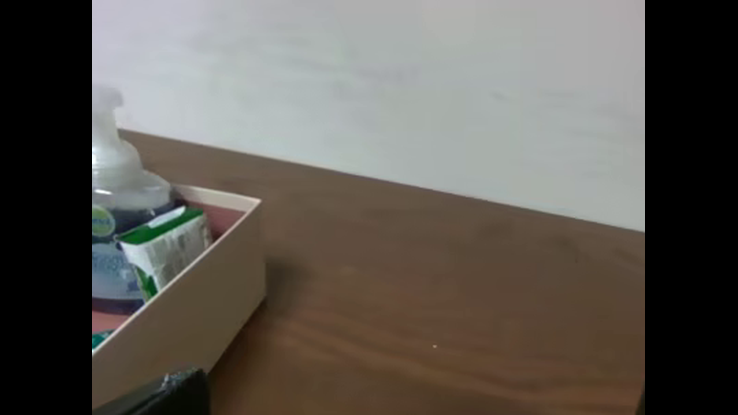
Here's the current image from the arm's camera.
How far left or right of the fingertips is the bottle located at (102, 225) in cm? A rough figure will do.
21 cm to the left to line up with the bottle located at (102, 225).
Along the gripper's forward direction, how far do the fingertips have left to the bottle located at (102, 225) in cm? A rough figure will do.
Around 20 cm forward.
